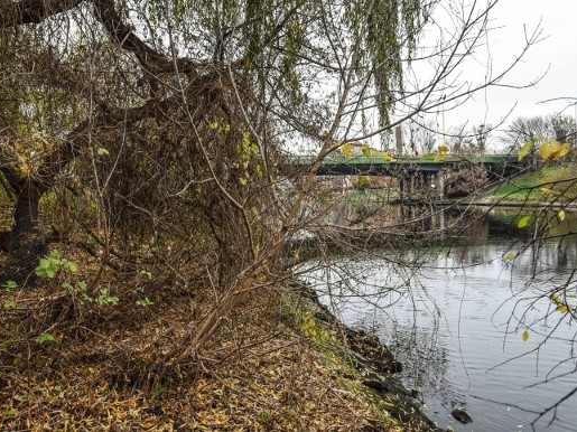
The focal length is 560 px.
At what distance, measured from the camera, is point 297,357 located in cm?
519

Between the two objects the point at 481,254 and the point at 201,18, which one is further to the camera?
the point at 481,254

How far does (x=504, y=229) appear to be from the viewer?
21627 millimetres

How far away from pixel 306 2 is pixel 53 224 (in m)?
3.79

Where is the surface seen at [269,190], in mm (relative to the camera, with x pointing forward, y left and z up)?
(4757, 159, 212)

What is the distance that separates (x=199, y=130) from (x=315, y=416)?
3.06 meters

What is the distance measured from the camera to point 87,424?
4.29 m

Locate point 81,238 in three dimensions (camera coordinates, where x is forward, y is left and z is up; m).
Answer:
(6.49, 2.35, -0.26)

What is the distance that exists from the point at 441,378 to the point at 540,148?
7.07 metres

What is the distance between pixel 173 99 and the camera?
561 cm

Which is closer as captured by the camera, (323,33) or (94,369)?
(94,369)

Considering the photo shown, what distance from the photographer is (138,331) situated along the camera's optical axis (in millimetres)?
5709

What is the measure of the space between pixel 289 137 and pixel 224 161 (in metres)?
1.21

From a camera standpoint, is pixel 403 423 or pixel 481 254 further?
pixel 481 254

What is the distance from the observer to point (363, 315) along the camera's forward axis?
1124 centimetres

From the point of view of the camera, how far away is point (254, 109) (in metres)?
5.52

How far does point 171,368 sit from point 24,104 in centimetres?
341

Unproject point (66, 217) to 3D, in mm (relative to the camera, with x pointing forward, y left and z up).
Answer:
(5585, 2164, -16)

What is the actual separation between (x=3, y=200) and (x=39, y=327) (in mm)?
6530

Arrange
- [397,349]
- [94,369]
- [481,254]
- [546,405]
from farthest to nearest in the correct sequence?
[481,254] → [397,349] → [546,405] → [94,369]

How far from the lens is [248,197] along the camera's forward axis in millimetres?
4363

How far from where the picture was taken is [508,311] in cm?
1089

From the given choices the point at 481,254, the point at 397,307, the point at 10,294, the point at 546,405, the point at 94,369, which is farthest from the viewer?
the point at 481,254
